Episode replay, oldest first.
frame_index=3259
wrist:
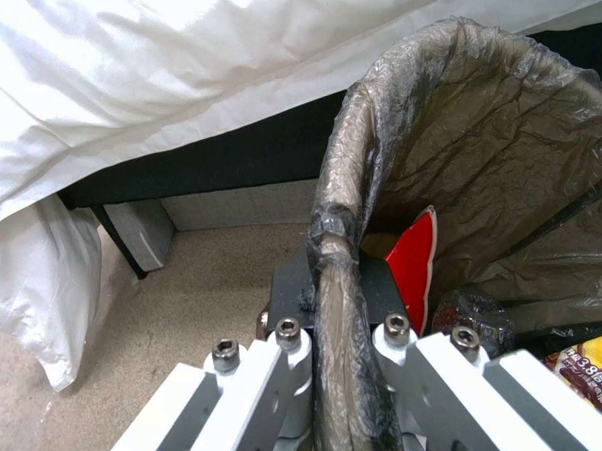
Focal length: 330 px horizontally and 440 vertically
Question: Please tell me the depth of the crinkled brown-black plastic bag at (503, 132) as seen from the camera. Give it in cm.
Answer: Approx. 19.5 centimeters

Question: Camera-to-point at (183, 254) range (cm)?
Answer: Approx. 73.1 centimeters

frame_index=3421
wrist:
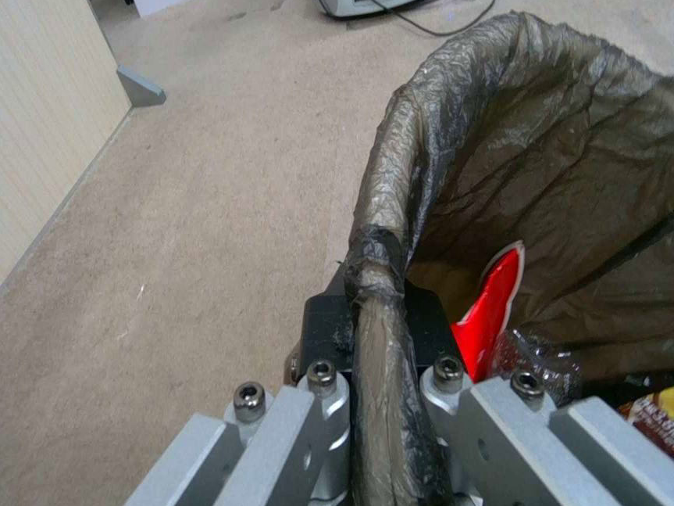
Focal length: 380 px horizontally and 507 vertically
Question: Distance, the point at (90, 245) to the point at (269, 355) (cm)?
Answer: Approx. 65.0 centimeters

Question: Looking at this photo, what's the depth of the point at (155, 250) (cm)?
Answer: Approx. 90.4 centimeters

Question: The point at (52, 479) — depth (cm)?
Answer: Approx. 60.9 centimeters

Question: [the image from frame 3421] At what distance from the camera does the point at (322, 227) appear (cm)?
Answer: Approx. 80.2 centimeters

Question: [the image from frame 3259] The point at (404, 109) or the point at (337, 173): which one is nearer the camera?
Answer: The point at (337, 173)

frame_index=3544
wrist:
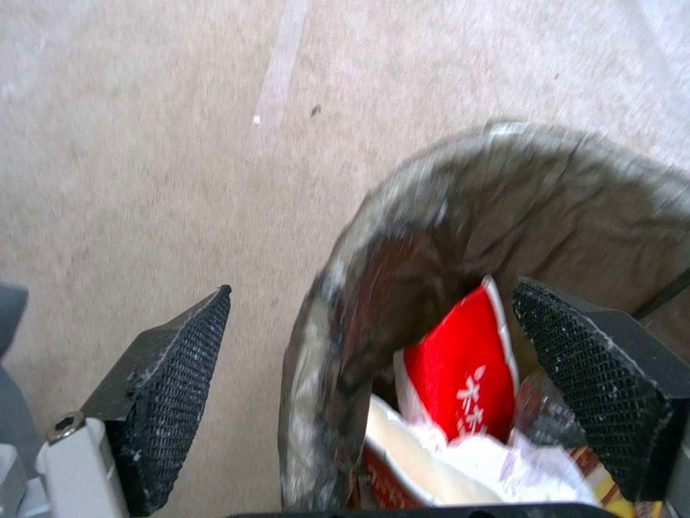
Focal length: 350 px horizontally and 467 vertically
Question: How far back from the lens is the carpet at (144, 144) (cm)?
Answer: Approx. 55.5 centimeters

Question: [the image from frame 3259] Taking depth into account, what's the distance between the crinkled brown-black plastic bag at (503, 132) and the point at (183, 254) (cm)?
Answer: Approx. 66.6 centimeters

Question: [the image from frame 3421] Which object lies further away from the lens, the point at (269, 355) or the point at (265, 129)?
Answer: The point at (265, 129)

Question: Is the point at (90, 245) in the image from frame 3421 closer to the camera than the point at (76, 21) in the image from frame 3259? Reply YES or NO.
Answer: NO

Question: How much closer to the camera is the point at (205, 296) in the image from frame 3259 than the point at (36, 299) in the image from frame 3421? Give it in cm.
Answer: 25.5 centimeters

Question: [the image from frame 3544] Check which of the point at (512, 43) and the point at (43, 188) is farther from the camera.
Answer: The point at (512, 43)

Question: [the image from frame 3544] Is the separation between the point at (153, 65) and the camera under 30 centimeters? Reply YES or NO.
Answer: NO

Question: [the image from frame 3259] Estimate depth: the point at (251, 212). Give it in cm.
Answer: Approx. 72.9 centimeters

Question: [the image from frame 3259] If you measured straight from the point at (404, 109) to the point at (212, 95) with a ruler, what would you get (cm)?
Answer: Approx. 31.6 centimeters

